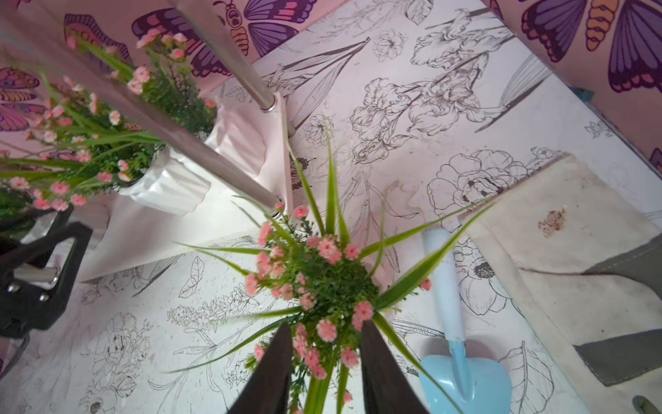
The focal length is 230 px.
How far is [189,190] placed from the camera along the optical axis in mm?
319

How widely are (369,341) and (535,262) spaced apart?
0.787 ft

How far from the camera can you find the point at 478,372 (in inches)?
7.94

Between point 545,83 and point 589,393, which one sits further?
point 545,83

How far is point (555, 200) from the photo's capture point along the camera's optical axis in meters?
0.24

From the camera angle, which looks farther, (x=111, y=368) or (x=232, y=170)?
(x=111, y=368)

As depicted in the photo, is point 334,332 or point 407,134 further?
point 407,134

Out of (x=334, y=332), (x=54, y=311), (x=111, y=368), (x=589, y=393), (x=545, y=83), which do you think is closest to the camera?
(x=334, y=332)

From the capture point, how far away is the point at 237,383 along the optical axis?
0.998 feet

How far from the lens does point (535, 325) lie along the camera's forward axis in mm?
214

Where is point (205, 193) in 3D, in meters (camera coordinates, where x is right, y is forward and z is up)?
(-0.174, 0.341, 0.013)

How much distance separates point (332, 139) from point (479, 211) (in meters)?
0.22

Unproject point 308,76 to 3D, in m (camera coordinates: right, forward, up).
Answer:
(-0.030, 0.438, 0.223)

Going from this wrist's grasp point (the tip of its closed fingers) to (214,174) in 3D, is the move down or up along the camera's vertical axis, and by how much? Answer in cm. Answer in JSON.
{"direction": "up", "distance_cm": 7.3}

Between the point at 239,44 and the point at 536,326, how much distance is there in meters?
0.65

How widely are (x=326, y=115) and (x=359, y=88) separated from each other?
2.69 inches

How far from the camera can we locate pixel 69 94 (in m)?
0.22

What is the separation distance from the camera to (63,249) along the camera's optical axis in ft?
0.74

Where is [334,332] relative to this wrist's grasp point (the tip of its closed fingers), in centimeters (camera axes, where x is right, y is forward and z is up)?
(0.5, 2.3, -1.0)

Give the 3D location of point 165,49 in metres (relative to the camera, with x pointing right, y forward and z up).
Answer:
(-0.143, 0.209, 0.128)

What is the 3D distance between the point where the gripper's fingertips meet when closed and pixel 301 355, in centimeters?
5.8

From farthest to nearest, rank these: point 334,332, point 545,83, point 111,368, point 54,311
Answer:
point 111,368 > point 545,83 > point 54,311 > point 334,332

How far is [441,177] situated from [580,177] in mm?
126

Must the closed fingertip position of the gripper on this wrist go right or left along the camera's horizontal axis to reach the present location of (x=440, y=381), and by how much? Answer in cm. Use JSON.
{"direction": "right", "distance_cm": 10.5}

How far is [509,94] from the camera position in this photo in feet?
0.96

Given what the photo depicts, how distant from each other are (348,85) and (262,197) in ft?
0.83

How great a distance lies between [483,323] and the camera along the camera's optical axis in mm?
231
